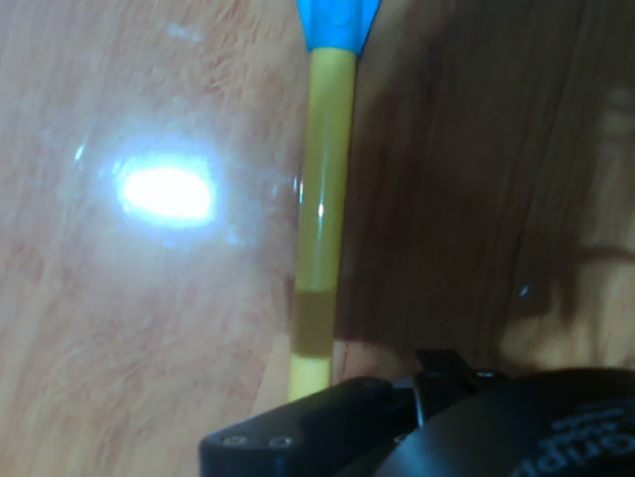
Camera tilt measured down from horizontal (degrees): 80
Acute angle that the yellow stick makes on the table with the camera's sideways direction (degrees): 86
